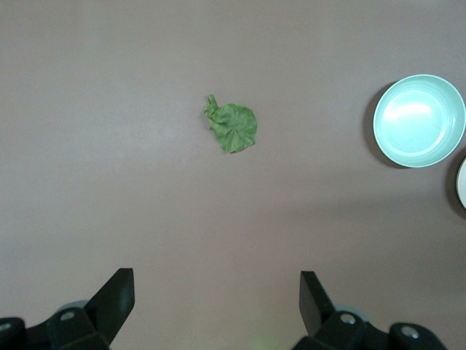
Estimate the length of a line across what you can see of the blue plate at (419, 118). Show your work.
True size ≈ 19.7 cm
Edge pixels: (419, 75), (419, 166)
Size in the image = 166 − 75 = 91 px
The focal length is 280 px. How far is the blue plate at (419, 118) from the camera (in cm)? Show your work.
Distance = focal length × true size ÷ size in the image = 280 × 19.7 ÷ 91 = 60.6 cm
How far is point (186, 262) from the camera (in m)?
0.685
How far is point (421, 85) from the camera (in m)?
0.611
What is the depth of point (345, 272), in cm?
67.7
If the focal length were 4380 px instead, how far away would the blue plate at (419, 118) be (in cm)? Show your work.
Distance = focal length × true size ÷ size in the image = 4380 × 19.7 ÷ 91 = 948.2 cm
